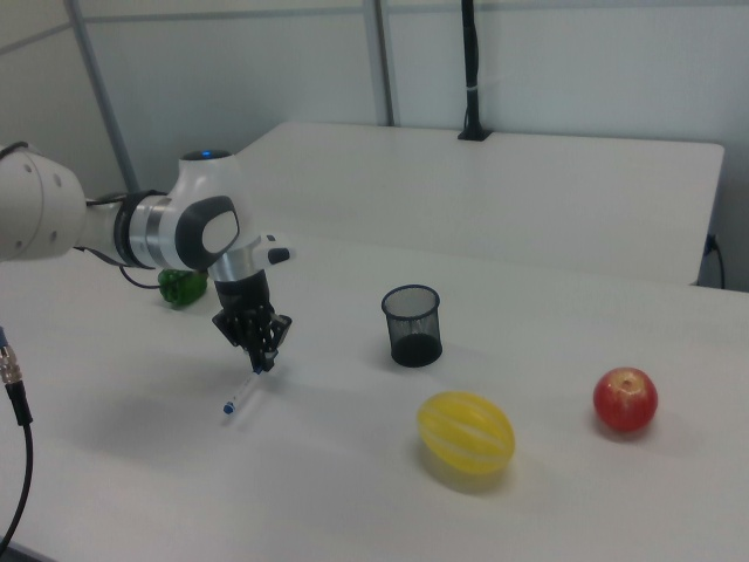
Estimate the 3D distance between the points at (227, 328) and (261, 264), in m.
0.149
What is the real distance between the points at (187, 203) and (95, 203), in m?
0.119
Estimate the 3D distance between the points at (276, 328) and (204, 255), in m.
0.199
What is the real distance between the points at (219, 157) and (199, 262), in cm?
14.4
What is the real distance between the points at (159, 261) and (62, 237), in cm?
20.8
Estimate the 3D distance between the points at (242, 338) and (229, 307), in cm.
7.5
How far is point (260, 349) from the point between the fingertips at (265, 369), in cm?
5.2
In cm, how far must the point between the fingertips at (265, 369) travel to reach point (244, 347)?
5.3
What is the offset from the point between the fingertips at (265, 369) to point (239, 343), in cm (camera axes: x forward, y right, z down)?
-2.1, -3.7, -4.3
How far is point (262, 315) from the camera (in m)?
1.050
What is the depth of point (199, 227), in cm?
87.9
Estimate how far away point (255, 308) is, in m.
1.036
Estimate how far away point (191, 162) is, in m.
0.923
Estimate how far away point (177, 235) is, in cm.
86.9
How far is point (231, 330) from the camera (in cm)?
110.4
